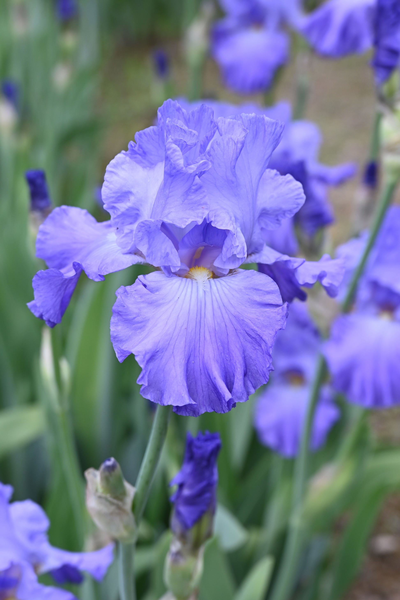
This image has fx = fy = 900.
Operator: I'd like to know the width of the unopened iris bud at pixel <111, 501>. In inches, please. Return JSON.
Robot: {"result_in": 0.9}
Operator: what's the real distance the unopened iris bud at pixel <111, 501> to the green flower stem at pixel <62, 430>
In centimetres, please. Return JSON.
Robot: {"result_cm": 14.2}
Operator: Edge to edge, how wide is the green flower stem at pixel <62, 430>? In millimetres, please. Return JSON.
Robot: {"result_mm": 14}
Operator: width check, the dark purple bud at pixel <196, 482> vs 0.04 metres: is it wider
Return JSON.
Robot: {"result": false}
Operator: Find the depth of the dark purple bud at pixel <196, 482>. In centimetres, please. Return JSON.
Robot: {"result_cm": 46.4}
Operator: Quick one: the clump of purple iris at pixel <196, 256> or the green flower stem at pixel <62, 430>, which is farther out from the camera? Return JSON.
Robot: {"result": "green flower stem"}
